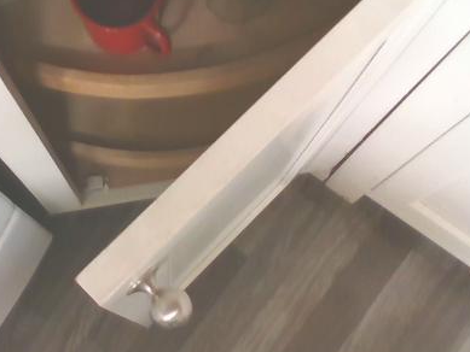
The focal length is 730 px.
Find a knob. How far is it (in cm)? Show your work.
Position in the image: (172, 305)
Endpoints: (150, 312), (176, 288)
Apparent size = √((176 − 150)² + (312 − 288)²) = 35 px
Physical size ≈ 1.9 cm
Depth = focal length × physical size ÷ apparent size = 730 × 1.9 ÷ 35 = 39.6 cm
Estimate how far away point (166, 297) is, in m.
0.395
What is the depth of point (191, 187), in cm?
36.8
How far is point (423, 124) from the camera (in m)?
0.806
